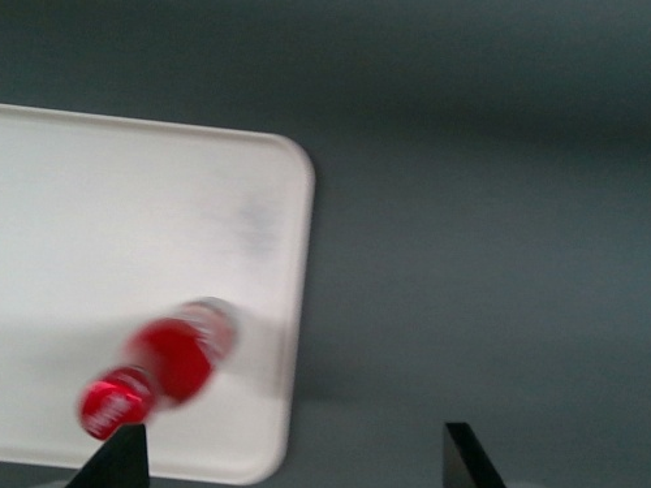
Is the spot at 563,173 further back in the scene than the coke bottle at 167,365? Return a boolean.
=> True
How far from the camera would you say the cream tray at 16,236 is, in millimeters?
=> 375 millimeters
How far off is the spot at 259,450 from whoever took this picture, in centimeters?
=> 38.3 centimeters
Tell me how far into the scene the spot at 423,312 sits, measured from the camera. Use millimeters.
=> 391 millimeters
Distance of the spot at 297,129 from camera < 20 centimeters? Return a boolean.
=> False
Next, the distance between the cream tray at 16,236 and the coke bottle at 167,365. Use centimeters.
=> 21.3 centimeters
